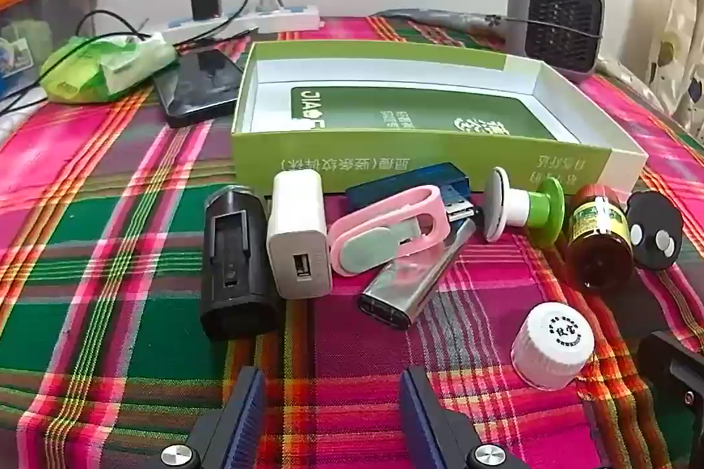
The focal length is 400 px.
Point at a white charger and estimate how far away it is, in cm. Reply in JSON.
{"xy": [297, 232], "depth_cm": 13.1}
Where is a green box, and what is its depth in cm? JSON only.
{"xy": [352, 111], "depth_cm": 25.2}
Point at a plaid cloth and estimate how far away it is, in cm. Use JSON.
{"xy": [38, 342], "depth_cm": 13.6}
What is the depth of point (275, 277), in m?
0.142
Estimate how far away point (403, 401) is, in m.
0.109
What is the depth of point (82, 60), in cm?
29.0
